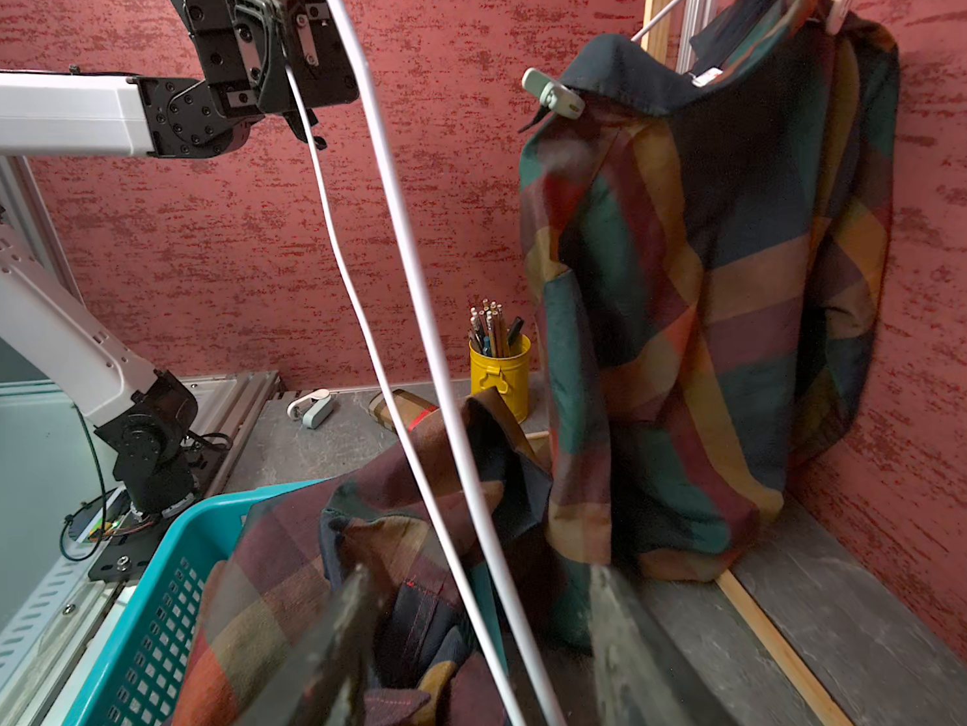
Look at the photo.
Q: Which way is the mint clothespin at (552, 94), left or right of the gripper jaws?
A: right
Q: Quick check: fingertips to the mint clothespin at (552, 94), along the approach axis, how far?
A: about 28.2 cm
